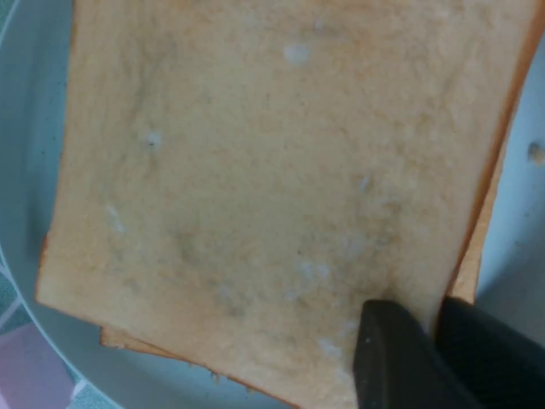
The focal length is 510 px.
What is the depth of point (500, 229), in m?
0.16
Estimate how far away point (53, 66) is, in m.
0.17
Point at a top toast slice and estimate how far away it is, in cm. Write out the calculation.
Location: (256, 187)
Edges: (62, 156), (478, 211)
Size in pixels = √((478 - 62)² + (211 - 156)²) = 420 px
Real size ≈ 10.3 cm
Distance from the camera = focal length · real size / size in pixels = 510 · 10.3 / 420 = 12.5 cm
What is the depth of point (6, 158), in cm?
17.5
